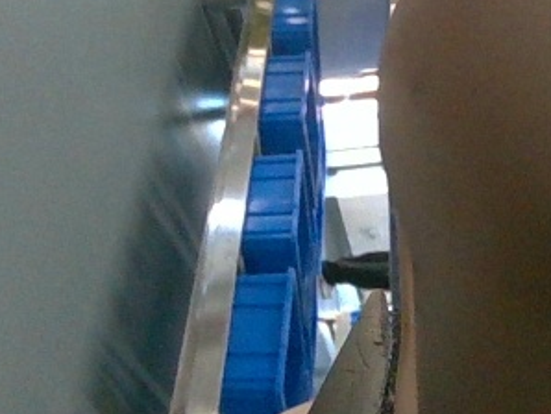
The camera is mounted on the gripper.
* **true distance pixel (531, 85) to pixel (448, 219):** 1.4 centimeters
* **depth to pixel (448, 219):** 6.3 centimeters
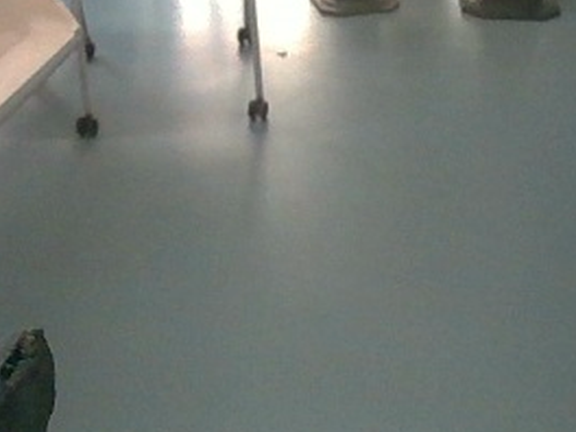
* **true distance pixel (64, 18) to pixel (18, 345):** 35.8 centimeters
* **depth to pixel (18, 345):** 9.7 centimeters
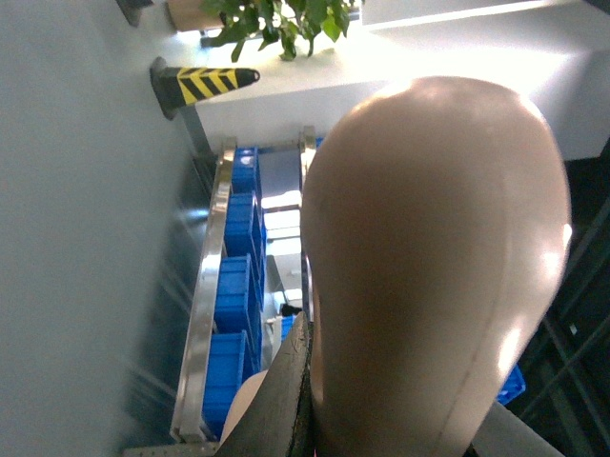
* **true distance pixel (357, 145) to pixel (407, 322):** 3.0 centimeters
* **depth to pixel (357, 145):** 6.2 centimeters
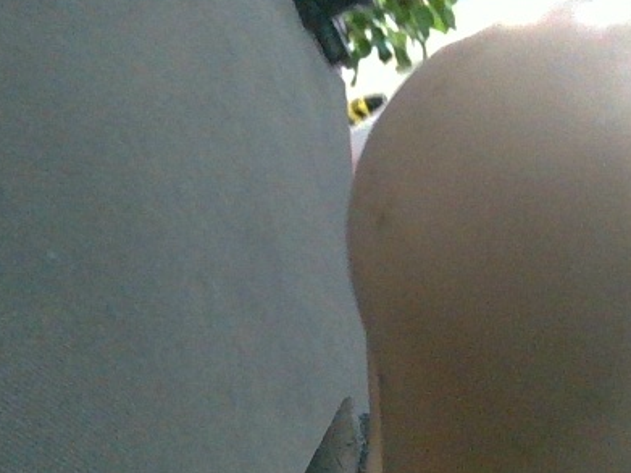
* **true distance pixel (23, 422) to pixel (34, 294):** 5.7 centimeters
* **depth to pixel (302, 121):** 87.2 centimeters
